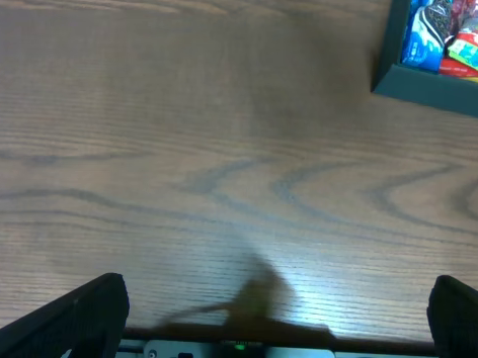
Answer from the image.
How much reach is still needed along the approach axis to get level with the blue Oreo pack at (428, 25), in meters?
about 0.272 m

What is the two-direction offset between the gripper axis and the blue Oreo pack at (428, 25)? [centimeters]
right: 14.7 cm, up: 6.4 cm

